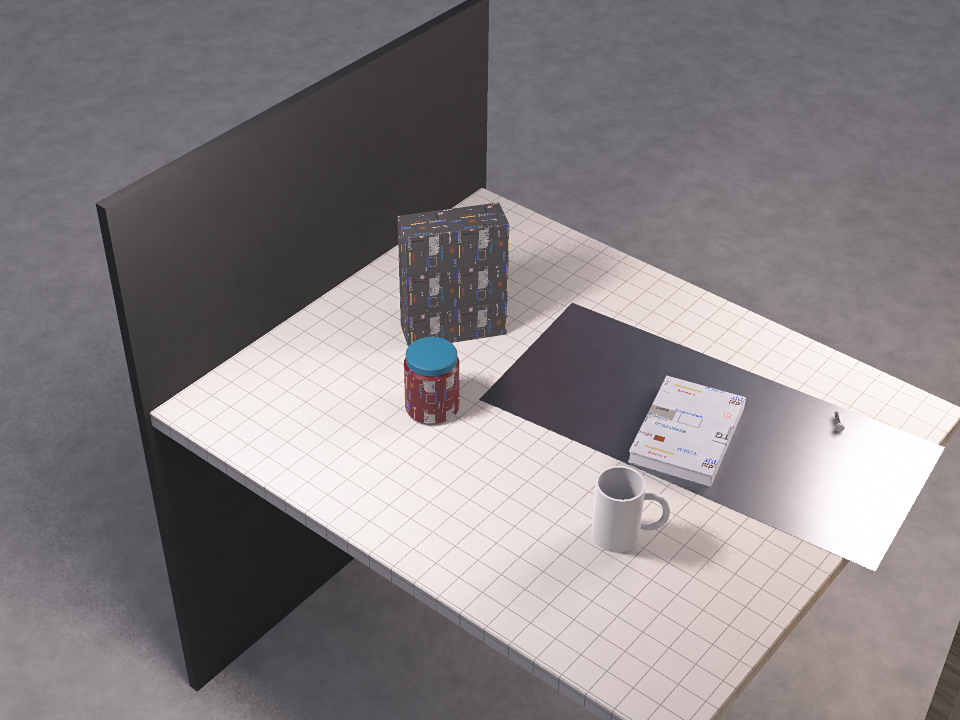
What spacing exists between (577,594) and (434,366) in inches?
15.82

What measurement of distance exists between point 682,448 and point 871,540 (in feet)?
0.960

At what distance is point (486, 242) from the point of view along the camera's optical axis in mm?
2180

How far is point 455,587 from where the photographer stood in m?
1.904

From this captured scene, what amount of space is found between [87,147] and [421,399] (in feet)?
7.294

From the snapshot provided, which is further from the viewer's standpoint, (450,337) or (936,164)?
(936,164)

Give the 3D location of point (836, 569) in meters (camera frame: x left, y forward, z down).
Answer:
(-0.483, 1.942, 0.284)

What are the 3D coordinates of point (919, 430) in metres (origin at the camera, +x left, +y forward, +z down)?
(-0.659, 2.148, 0.106)

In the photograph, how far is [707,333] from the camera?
231.8 cm

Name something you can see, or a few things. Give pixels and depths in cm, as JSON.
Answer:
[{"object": "mug", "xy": [622, 509], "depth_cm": 190.0}, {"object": "box", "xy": [454, 273], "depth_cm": 220.3}]

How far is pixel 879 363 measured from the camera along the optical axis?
3.313 m

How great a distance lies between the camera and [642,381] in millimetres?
2224

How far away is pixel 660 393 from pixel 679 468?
155 mm

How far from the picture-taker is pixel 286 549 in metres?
2.627

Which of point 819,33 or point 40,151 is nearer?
point 40,151

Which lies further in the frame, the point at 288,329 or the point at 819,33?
the point at 819,33

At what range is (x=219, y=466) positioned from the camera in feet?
6.893

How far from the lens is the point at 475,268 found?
220.7 cm
